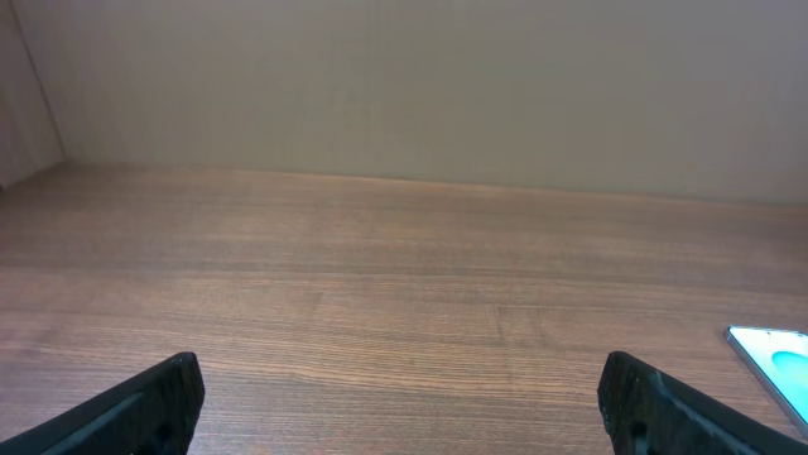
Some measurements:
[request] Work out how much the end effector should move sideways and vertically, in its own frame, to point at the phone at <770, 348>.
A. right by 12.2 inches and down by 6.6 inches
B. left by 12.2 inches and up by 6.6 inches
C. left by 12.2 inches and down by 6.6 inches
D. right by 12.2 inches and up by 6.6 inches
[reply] A. right by 12.2 inches and down by 6.6 inches
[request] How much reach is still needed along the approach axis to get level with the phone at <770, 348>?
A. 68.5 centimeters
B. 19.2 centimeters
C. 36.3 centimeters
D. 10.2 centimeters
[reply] B. 19.2 centimeters
